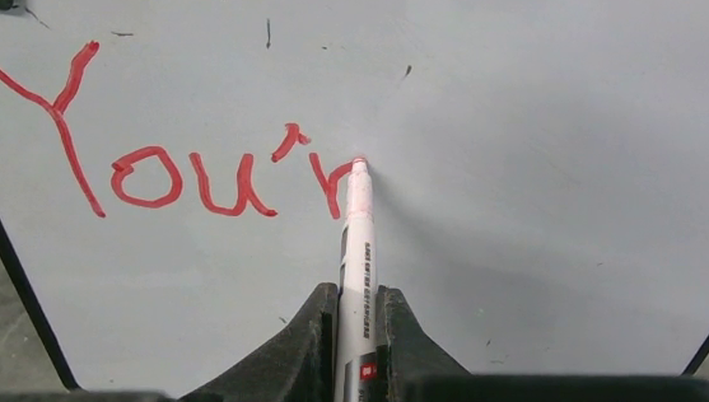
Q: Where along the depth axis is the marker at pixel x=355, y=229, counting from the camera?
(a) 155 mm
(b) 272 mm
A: a
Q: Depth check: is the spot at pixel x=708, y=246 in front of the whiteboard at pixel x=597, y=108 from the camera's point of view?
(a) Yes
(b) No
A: b
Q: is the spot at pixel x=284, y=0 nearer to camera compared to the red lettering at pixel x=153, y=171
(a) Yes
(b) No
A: a
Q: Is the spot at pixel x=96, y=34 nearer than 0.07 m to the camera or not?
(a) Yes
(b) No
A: b
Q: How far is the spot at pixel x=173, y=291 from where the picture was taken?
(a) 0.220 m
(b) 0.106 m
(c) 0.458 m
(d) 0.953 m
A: a
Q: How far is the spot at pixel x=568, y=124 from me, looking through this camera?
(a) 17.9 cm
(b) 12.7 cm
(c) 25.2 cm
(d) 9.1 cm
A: a
